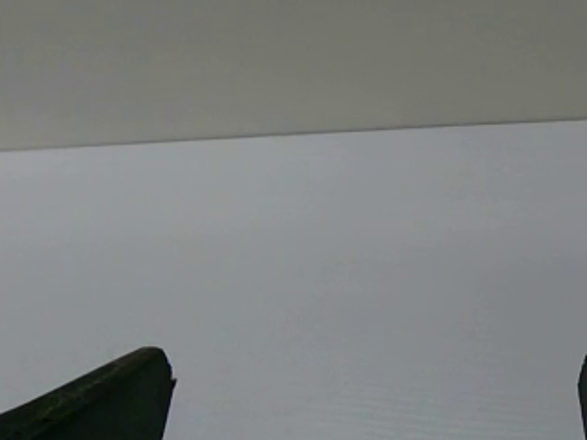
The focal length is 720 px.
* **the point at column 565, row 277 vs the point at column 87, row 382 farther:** the point at column 565, row 277
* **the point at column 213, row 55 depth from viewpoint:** 19 inches
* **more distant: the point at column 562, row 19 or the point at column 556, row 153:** the point at column 556, row 153
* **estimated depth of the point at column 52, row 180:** 26 inches
